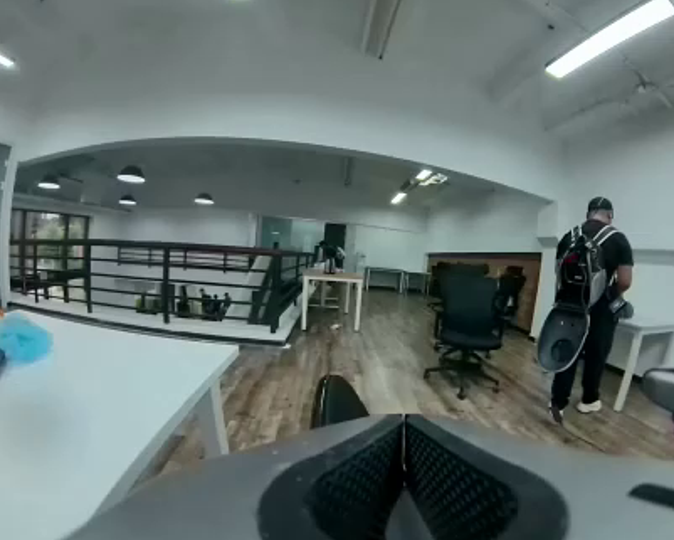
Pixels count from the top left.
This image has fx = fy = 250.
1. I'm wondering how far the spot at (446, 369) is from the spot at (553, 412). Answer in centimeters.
99.8 centimeters.
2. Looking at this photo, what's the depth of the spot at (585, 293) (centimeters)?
110.3 centimeters.
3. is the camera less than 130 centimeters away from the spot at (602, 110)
Nope.
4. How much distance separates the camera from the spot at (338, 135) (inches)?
108.5 inches.
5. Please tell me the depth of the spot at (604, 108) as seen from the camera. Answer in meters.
1.732 meters.
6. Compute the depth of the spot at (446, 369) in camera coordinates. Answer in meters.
2.061 meters.
